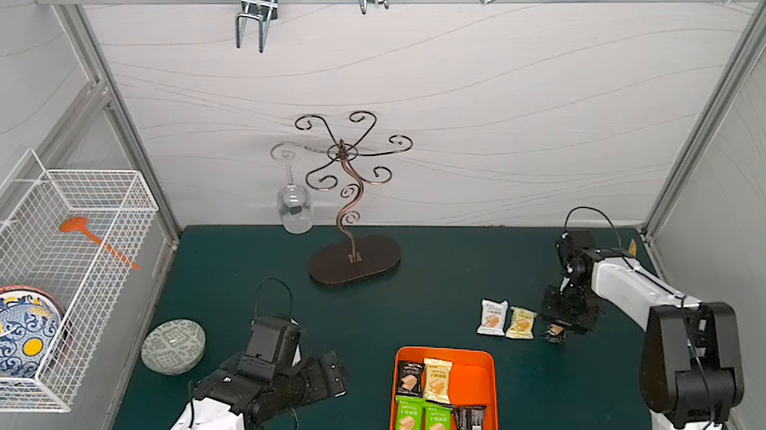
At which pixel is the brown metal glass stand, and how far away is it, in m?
(375, 259), 1.162 m
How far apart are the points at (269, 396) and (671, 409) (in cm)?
46.9
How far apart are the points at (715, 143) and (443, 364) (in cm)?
72.9
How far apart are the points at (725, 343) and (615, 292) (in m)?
0.16
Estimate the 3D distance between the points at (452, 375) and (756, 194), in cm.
64.8
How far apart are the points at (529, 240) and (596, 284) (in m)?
0.47
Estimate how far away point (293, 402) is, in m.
0.71
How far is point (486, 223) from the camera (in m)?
1.28
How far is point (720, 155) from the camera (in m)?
1.02
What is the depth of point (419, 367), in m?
0.96
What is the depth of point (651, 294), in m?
0.64
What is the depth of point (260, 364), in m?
0.64
